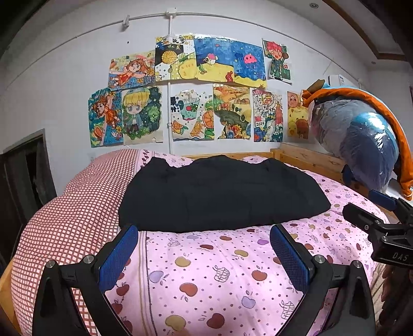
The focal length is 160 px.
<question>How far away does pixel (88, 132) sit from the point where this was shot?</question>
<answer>Around 0.84 m</answer>
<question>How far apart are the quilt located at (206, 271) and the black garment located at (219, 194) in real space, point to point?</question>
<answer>Around 0.16 m</answer>
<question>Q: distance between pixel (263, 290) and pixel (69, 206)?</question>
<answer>Around 0.40 m</answer>
